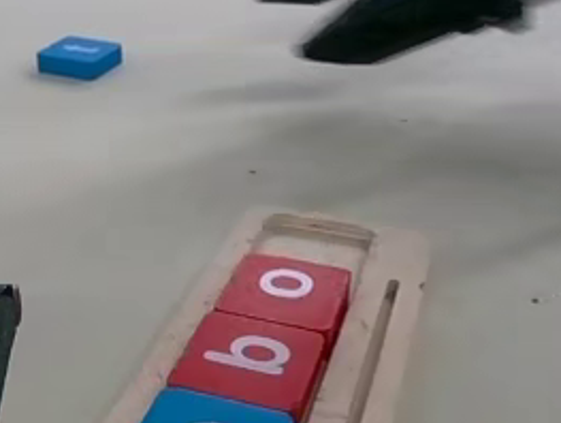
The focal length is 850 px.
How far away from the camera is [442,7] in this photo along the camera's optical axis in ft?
1.040

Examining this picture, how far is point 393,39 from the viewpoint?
1.078ft

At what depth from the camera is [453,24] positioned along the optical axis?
323mm

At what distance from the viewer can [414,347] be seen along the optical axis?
0.210 metres

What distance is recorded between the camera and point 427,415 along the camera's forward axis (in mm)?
186

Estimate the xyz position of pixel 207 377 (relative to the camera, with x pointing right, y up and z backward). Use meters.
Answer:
(-0.015, -0.035, -0.176)

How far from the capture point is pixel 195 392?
170 millimetres

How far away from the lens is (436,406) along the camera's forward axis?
0.189 meters

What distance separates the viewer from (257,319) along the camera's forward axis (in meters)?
0.197

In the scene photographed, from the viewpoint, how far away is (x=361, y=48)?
33.4 cm

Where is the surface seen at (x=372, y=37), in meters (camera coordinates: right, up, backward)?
(0.035, 0.066, -0.330)
